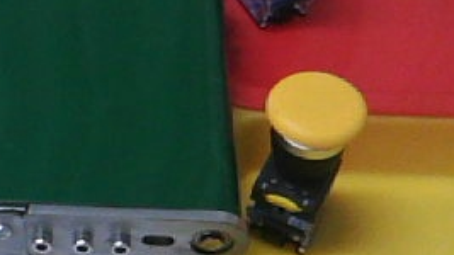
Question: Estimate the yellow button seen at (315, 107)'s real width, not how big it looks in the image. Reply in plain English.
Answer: Looks like 3.6 cm.

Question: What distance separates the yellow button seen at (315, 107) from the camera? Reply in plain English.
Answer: I'd estimate 31.8 cm.

